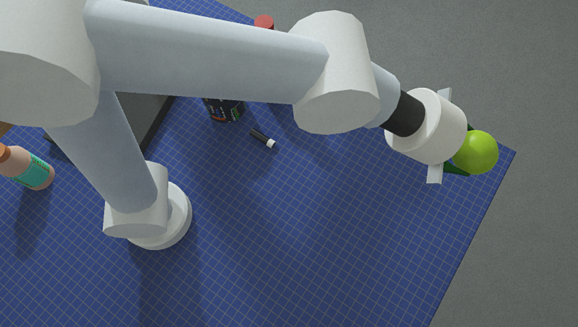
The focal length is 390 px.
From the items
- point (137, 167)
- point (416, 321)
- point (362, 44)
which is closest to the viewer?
point (362, 44)

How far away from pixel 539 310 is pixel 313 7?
1.667m

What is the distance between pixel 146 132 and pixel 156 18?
0.446 meters

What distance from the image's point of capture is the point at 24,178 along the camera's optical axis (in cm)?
64.2

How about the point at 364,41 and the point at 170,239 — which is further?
the point at 170,239

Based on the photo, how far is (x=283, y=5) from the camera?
203.8cm

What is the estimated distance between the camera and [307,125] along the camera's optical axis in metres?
0.398

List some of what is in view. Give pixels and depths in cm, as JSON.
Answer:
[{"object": "battery", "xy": [262, 137], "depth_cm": 69.0}]

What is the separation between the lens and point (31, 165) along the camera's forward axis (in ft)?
2.092

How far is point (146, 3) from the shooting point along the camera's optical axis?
701mm

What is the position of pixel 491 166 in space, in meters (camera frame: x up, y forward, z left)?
(-0.004, 0.514, -0.267)

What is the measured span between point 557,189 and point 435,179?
1.434 metres

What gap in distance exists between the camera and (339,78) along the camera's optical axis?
1.146 feet

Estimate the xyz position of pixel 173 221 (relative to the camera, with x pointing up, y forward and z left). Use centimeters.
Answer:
(-9.2, 61.6, 18.3)

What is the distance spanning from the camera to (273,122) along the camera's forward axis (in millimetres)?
717

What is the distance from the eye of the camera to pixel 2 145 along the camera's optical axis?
60.0cm

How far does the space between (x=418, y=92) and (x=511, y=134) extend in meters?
1.462

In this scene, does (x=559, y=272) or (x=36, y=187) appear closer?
(x=36, y=187)
